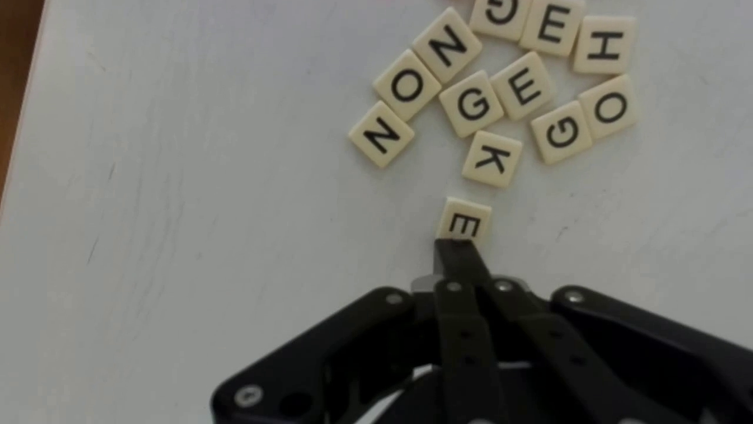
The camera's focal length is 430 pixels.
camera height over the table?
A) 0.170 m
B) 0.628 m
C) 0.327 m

A

